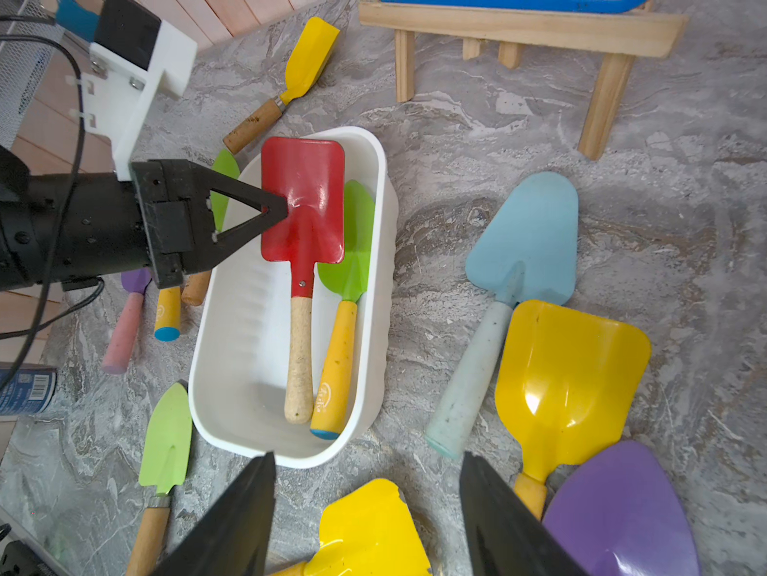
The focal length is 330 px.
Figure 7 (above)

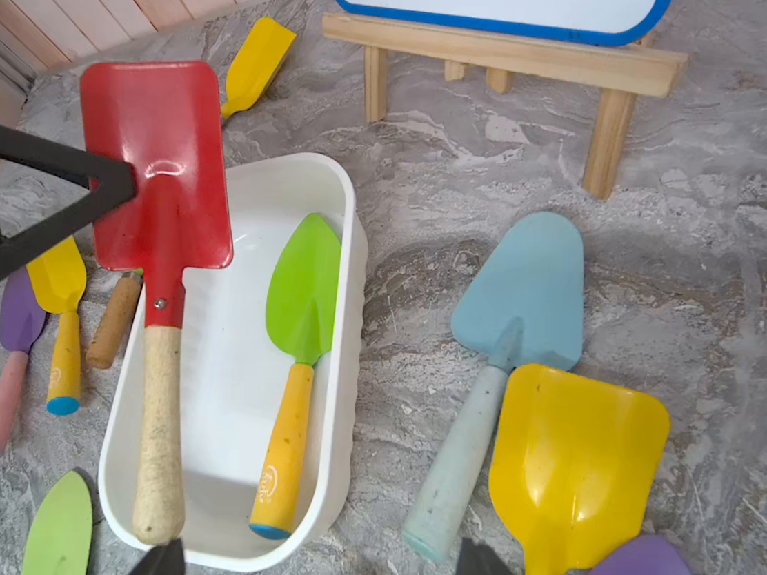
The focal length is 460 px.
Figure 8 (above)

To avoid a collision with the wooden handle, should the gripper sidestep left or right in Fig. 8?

Right

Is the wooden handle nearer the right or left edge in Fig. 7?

Left

